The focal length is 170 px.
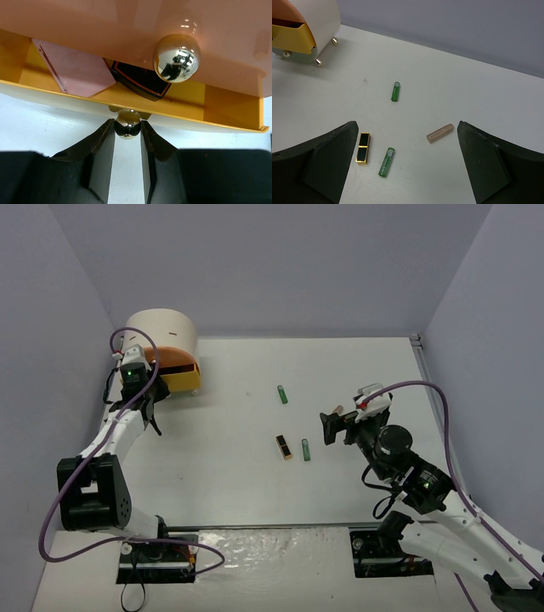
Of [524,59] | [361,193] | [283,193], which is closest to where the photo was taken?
[283,193]

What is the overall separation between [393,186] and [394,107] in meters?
0.21

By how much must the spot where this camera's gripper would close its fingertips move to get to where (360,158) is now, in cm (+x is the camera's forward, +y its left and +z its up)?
(24.3, 10.9, -11.3)

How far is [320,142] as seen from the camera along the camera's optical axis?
0.09 m

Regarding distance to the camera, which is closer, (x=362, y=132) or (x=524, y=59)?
(x=362, y=132)

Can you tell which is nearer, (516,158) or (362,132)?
(516,158)

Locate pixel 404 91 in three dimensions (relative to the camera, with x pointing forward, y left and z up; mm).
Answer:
(538, 6, 33)

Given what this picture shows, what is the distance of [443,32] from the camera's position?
0.64 meters

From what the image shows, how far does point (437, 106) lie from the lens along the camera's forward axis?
0.51 metres

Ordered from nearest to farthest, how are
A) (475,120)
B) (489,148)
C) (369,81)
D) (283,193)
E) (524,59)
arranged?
1. (283,193)
2. (489,148)
3. (475,120)
4. (369,81)
5. (524,59)

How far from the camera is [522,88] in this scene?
56.5 cm

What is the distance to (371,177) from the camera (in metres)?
0.39

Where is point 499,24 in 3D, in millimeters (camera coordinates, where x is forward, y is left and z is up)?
(545, -305, 254)

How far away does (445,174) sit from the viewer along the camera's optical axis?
397 millimetres

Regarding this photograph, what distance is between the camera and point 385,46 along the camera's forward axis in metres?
0.67

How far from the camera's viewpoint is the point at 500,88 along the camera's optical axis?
1.841 ft

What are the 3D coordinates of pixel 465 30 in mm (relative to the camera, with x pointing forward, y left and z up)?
(604, -213, 256)

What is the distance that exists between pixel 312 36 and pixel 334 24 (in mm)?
120

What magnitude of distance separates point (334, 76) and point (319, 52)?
89 mm

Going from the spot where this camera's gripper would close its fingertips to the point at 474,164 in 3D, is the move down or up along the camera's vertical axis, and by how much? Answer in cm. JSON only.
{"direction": "down", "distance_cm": 2.2}

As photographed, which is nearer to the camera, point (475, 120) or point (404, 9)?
point (475, 120)

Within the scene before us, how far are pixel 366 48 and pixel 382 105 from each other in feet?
0.92

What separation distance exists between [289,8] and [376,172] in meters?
0.46

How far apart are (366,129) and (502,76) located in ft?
1.64

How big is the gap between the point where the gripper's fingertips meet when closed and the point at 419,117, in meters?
0.34

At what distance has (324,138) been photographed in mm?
101

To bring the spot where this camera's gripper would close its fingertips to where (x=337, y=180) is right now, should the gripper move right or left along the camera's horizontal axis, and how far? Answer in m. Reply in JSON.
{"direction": "left", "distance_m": 0.045}
